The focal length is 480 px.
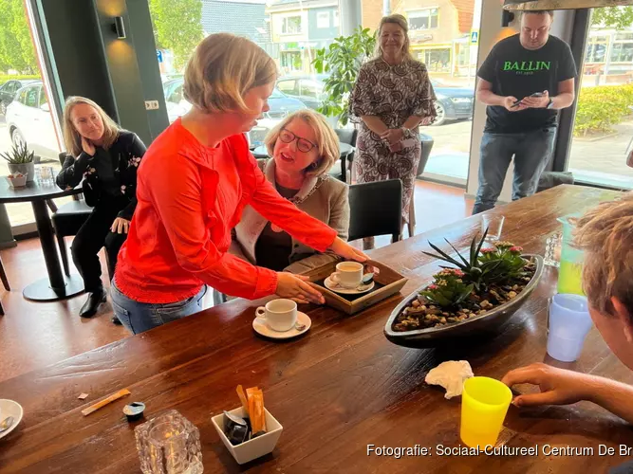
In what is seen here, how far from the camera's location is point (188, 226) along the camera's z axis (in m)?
1.18

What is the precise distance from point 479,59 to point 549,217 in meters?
2.90

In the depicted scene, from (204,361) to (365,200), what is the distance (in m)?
1.36

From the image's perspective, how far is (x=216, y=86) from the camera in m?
1.16

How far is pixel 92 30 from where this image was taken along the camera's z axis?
421 centimetres

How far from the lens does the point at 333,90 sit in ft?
17.8

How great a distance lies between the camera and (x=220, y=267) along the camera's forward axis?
122 centimetres

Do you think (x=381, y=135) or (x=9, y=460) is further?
(x=381, y=135)

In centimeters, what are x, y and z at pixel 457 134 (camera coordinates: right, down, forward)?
(165, -120, 562)

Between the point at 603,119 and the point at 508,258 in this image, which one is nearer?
the point at 508,258

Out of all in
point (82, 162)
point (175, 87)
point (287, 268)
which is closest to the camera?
point (287, 268)

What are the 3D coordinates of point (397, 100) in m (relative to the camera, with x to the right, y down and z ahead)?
(0.54, -0.91, 3.20)

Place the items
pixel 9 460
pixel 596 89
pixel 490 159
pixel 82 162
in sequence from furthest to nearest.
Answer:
pixel 596 89
pixel 490 159
pixel 82 162
pixel 9 460

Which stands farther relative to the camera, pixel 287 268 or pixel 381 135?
pixel 381 135

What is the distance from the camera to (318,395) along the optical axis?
3.33 feet

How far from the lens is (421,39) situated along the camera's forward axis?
552 cm

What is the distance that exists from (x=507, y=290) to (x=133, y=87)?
13.3ft

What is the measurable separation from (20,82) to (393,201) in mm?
3744

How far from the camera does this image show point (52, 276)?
129 inches

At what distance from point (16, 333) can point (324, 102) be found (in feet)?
13.0

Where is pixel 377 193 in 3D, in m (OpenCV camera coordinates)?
(0.29, -0.21, 2.31)

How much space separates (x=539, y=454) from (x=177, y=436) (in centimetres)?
65

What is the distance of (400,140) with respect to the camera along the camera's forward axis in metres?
3.24
